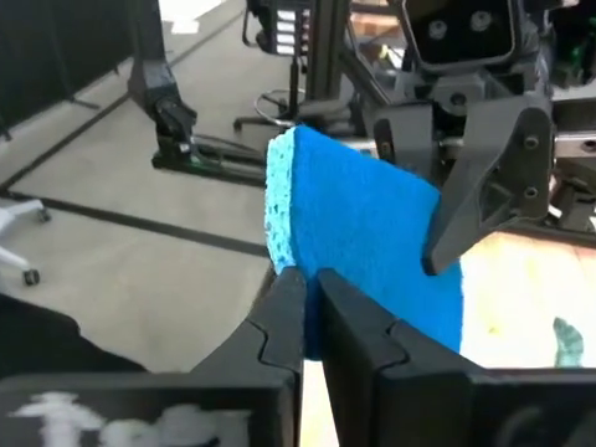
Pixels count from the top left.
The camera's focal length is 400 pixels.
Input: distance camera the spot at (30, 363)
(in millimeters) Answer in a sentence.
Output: The spot at (30, 363) lies at roughly 611 millimeters from the camera.
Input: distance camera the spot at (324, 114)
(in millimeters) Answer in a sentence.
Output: The spot at (324, 114) lies at roughly 542 millimeters from the camera.
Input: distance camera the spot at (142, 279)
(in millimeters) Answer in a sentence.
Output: The spot at (142, 279) lies at roughly 1599 millimeters from the camera.
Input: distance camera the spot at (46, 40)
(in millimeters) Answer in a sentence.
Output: The spot at (46, 40) lies at roughly 2615 millimeters from the camera.
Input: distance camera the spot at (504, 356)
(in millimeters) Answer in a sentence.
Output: The spot at (504, 356) lies at roughly 443 millimeters from the camera.
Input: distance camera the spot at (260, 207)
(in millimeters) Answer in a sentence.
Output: The spot at (260, 207) lies at roughly 1966 millimeters from the camera.
